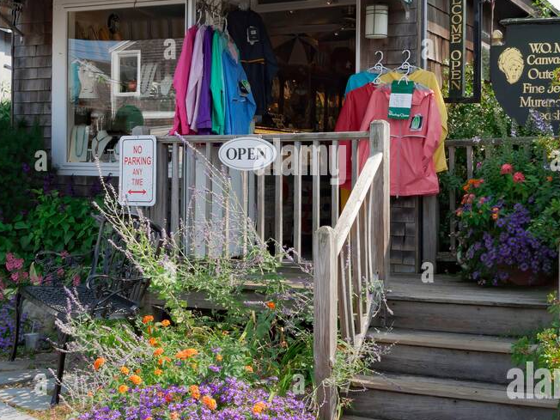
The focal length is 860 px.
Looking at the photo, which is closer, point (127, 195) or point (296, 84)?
point (127, 195)

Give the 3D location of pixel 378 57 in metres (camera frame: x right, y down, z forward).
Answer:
(0.79, -1.22, 6.87)

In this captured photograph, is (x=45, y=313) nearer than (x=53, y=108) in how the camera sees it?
Yes

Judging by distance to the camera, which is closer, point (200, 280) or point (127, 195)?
point (200, 280)

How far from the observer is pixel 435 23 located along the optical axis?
23.0 ft

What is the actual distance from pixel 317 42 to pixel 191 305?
4.54 meters

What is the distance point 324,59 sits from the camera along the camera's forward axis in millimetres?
9585

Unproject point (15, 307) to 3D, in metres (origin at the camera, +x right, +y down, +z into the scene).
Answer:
(-1.95, 0.72, 6.41)

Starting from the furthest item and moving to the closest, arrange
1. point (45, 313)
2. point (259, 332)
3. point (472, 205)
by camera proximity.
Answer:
point (45, 313) → point (472, 205) → point (259, 332)

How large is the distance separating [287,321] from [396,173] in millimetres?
1734

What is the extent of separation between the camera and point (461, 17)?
7061 millimetres

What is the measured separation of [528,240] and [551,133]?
122cm

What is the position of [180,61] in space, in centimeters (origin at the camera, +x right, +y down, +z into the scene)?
(-84, -126, 727)

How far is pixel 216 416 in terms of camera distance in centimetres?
388

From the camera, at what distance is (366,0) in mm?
7063

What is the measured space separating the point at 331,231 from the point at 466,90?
3.68m

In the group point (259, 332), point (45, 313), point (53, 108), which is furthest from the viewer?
point (53, 108)

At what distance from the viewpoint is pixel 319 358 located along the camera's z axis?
440 cm

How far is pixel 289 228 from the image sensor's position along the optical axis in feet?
25.8

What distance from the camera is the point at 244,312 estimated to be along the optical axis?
501cm

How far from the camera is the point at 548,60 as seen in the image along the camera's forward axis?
6.60 metres

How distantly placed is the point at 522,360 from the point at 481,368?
2.61 ft

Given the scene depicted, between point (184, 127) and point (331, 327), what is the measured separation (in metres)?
3.26
